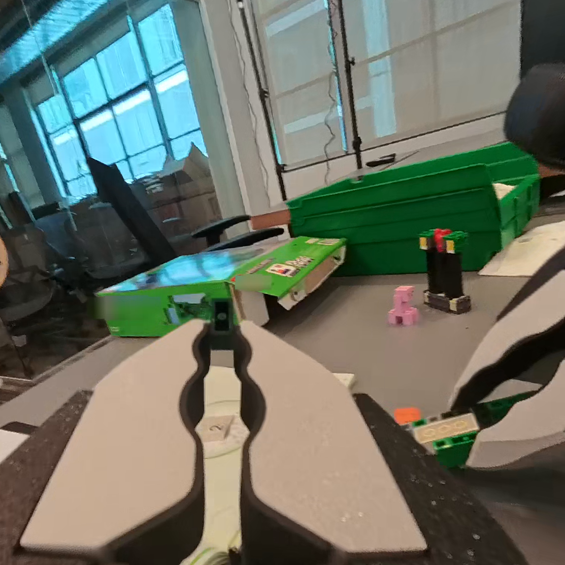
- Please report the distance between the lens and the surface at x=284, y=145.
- roughly 472 cm
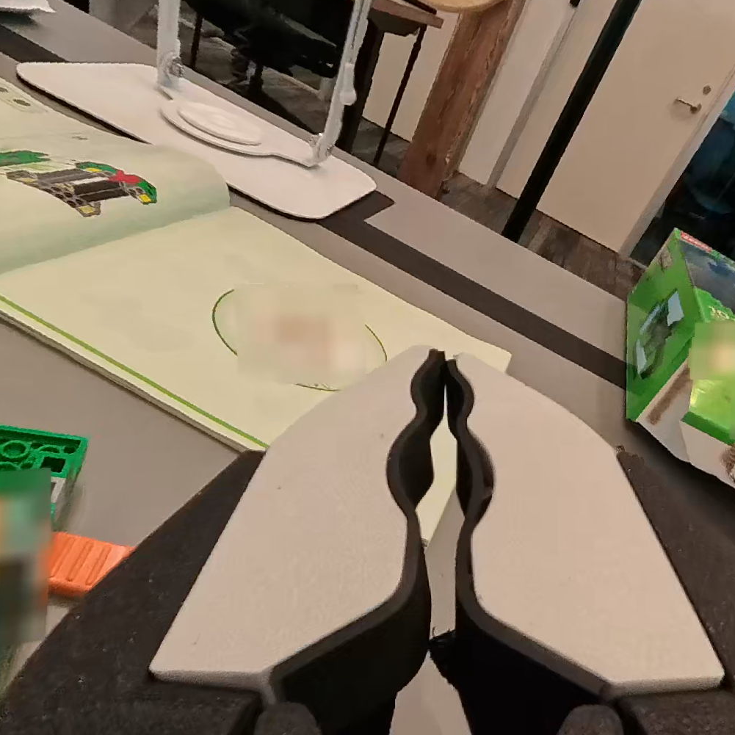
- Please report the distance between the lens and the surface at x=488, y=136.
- roughly 360 cm
